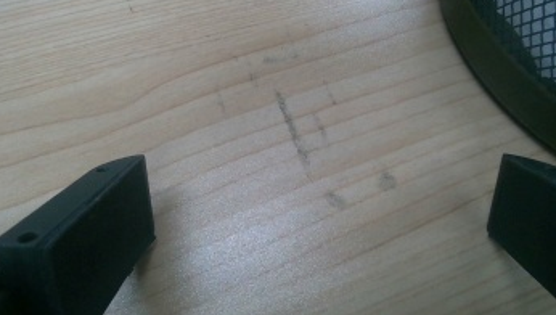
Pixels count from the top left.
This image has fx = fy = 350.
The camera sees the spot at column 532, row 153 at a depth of 4.3 in.
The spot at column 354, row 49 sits 5.0 in from the camera.
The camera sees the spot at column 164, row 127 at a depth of 4.5 in.
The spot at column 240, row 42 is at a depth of 5.1 in.
